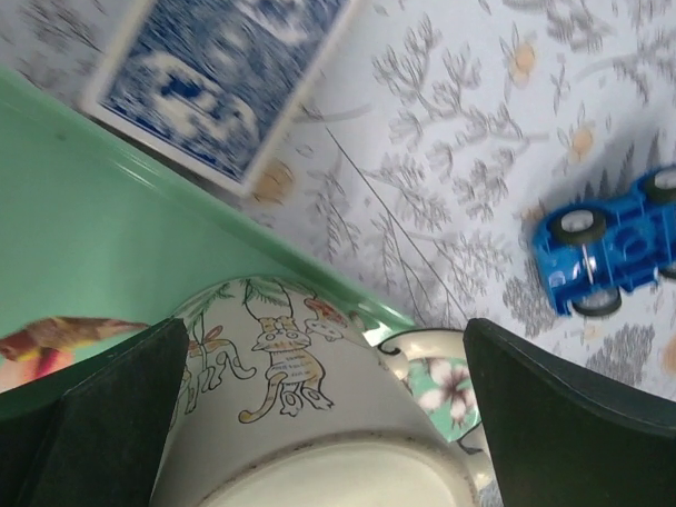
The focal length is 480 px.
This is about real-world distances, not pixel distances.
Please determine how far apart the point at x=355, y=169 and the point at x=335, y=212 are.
about 21 mm

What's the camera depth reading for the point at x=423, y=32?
about 207 mm

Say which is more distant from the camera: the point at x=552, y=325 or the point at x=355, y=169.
the point at x=552, y=325

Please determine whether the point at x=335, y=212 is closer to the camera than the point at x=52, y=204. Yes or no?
no

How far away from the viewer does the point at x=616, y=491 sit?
about 71 mm

